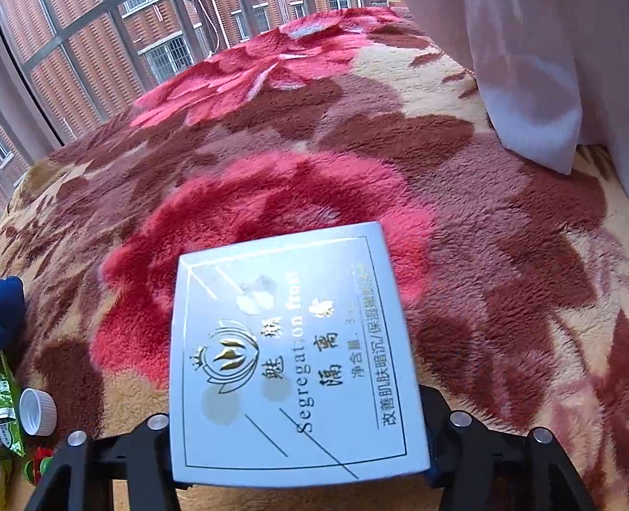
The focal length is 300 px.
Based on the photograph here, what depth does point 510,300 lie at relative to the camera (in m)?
0.117

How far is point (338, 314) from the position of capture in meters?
0.077

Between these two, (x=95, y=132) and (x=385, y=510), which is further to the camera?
(x=95, y=132)

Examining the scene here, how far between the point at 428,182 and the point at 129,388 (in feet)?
0.665

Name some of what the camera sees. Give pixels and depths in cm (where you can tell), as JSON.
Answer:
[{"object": "silver-white carton", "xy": [293, 355], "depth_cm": 7.3}, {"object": "white bottle cap", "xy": [36, 411]}]

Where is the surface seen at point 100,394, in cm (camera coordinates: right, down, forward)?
(-11.9, 7.3, 12.0)

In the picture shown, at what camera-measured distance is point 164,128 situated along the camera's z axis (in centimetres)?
27.9

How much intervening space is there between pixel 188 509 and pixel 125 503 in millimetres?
41

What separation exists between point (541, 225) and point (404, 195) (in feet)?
0.283

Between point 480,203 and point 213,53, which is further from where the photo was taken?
point 213,53

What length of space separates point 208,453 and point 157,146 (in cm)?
29.1

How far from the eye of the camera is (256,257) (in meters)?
0.089

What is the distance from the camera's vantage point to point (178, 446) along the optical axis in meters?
0.061

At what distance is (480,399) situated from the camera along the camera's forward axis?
94mm

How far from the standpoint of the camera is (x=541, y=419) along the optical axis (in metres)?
0.078

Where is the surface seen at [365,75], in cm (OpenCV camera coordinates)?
(5.1, -18.5, 26.0)

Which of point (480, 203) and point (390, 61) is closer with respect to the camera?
point (480, 203)

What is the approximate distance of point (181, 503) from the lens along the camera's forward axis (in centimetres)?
8.4
